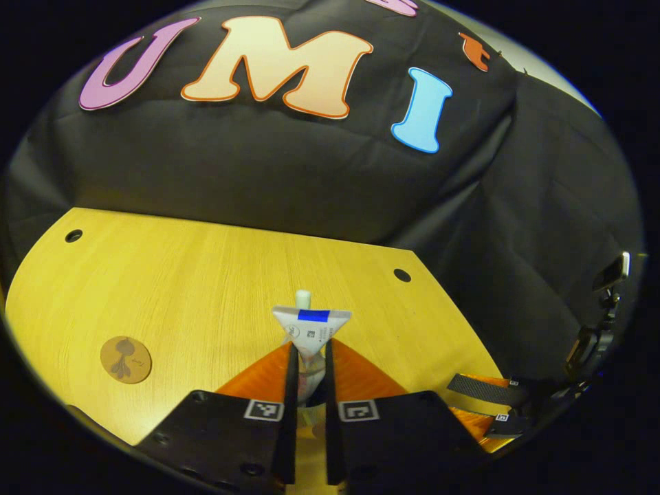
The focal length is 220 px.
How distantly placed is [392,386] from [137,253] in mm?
500

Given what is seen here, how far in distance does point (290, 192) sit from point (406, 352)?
483 millimetres

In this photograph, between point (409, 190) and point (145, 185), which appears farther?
point (409, 190)

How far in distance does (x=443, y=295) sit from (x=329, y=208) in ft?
1.450

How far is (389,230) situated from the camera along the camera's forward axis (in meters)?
0.714

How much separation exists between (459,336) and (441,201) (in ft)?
1.613

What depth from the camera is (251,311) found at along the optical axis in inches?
13.15

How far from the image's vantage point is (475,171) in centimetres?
59.4

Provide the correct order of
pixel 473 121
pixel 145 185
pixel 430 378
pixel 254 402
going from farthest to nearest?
pixel 473 121 → pixel 145 185 → pixel 430 378 → pixel 254 402

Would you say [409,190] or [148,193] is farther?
[409,190]

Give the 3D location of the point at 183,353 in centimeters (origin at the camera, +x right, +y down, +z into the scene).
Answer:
(-20.0, 16.7, 22.0)

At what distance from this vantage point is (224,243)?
1.513 feet

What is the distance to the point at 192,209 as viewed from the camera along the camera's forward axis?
1.514 feet

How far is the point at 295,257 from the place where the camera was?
49.8 centimetres

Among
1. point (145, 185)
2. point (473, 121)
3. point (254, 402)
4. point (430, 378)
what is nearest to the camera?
point (254, 402)

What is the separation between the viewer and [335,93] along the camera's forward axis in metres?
0.375

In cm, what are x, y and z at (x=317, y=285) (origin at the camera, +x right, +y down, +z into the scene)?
(-2.5, 8.8, 43.7)

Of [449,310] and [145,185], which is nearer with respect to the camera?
[145,185]

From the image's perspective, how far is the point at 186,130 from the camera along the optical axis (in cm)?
32.7

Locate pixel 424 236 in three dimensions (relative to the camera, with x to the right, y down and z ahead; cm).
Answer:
(33.6, -4.7, 73.0)

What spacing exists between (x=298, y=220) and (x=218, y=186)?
236mm

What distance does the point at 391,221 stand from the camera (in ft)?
2.252

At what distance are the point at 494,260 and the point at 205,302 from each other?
2.773 feet
